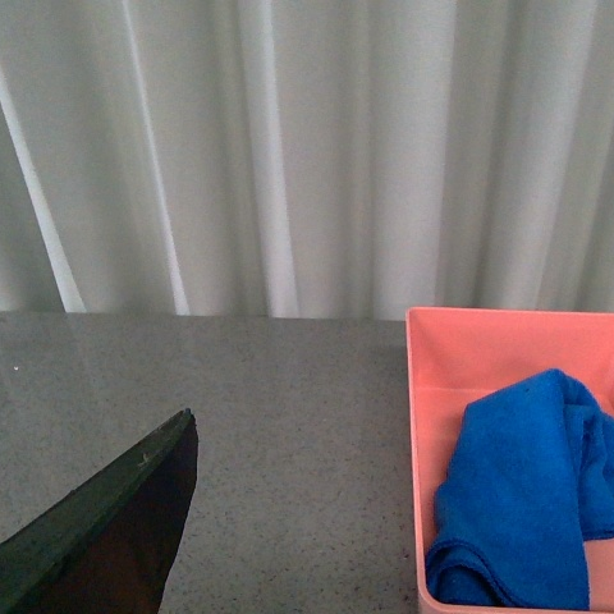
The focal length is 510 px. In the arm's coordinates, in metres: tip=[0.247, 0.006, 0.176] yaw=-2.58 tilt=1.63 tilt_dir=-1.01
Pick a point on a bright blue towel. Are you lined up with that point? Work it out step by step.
Bright blue towel: at (525, 493)
Spot straight below the gripper: below the picture
Offset right in the picture ≈ 0.114 m
Offset up in the picture ≈ 0.208 m
Picture right, in the arm's axes = (cos(yaw), sin(yaw)) = (cos(-2.58), sin(-2.58)) = (-0.846, -0.533)
Picture up, in the arm's axes = (-sin(yaw), cos(yaw)) = (0.533, -0.846)
Move = offset right · picture right + offset up · picture up = 0.114 · (-0.846, -0.533) + 0.208 · (0.533, -0.846) = (0.014, -0.237) m
Goal = tip + move = (0.247, 0.006) + (0.014, -0.237) = (0.261, -0.231) m
Length of the move = √(0.014² + (-0.237)²) = 0.237 m
Lined up (within 0.02 m)? 0.237 ≥ 0.02, so no
